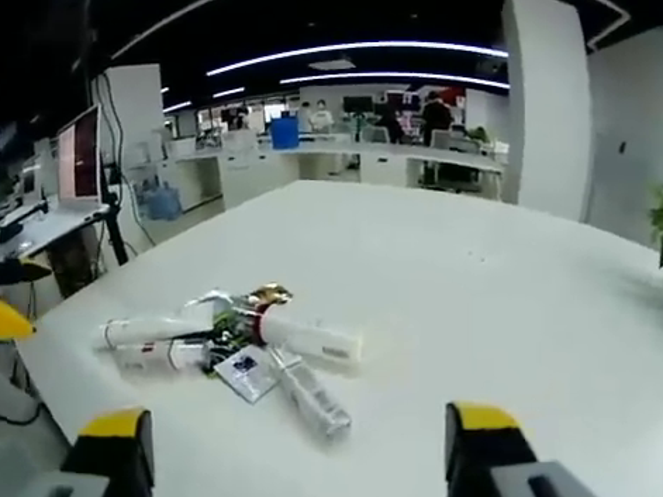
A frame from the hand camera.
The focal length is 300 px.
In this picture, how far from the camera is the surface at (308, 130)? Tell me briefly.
Depth: 5.19 m.

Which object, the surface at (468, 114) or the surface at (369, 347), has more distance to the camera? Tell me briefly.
The surface at (468, 114) is further.

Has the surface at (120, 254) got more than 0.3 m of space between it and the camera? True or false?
True

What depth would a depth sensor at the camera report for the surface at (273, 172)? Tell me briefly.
Around 2.73 m.

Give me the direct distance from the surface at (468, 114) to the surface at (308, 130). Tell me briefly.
My estimate is 3.17 m.

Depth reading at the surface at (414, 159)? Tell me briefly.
I'd say 2.31 m.

